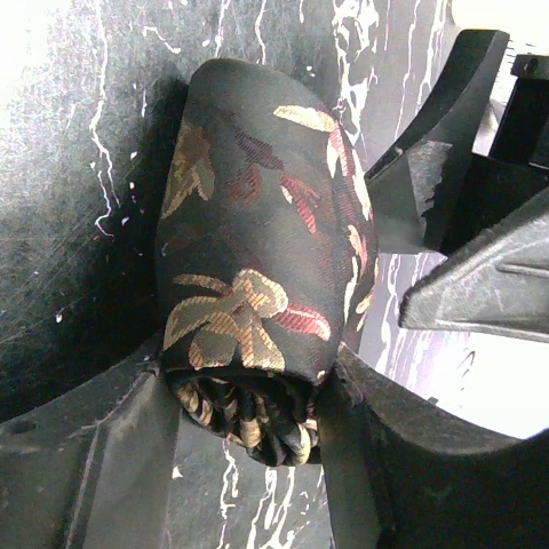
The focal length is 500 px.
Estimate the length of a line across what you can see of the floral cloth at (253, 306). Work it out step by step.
Physical size ≈ 9.5 cm
Opposite edges: (224, 436), (304, 88)
Size in the image = √((304 - 224)² + (436 - 88)²) = 357 px
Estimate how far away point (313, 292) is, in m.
0.108
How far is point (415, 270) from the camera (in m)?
0.366
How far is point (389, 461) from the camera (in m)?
0.062
